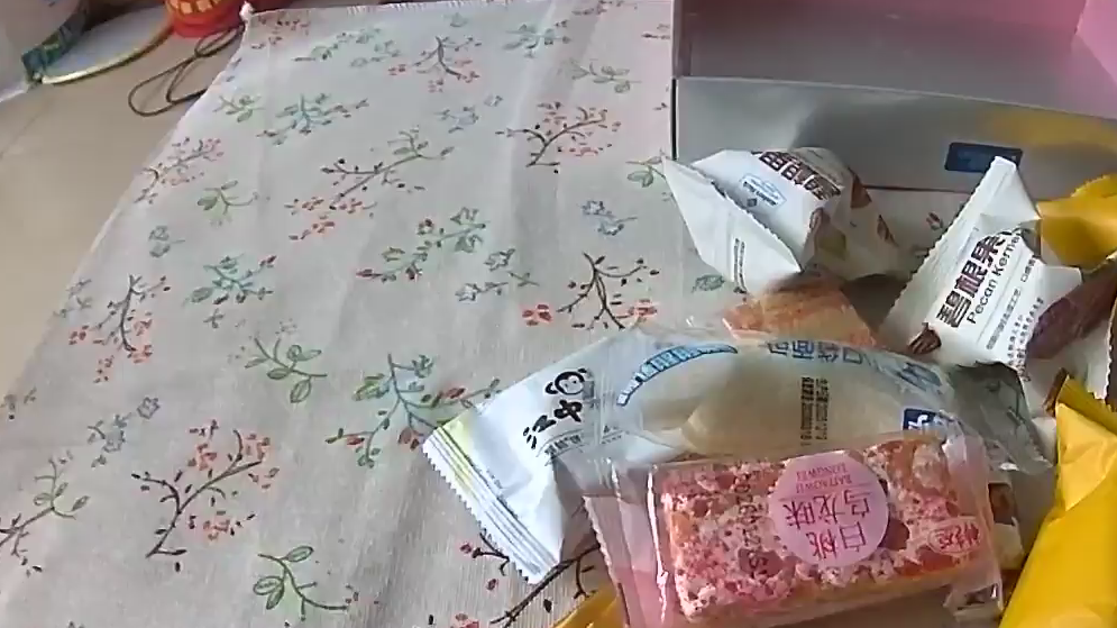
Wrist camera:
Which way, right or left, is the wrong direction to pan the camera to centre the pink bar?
left
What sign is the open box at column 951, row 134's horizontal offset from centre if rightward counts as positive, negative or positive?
positive
